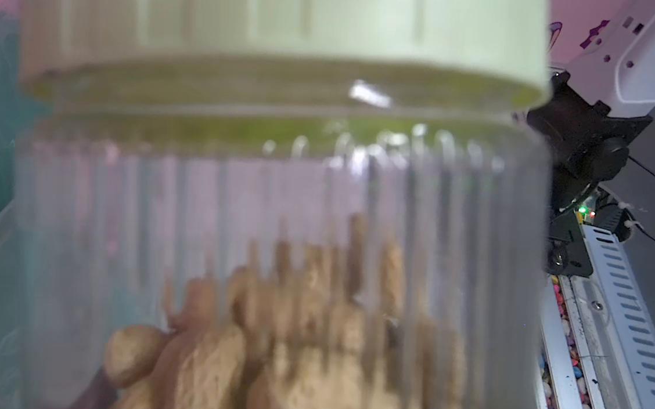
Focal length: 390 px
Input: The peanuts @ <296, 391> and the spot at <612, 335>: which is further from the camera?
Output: the spot at <612, 335>
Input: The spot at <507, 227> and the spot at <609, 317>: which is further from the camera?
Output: the spot at <609, 317>
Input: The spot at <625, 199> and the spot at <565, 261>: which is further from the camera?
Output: the spot at <625, 199>
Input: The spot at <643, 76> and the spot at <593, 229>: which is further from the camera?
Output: the spot at <593, 229>
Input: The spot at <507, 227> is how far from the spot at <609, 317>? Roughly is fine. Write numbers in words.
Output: forty-seven centimetres
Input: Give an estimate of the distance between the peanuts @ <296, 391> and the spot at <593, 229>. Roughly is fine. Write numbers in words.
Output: fifty-five centimetres
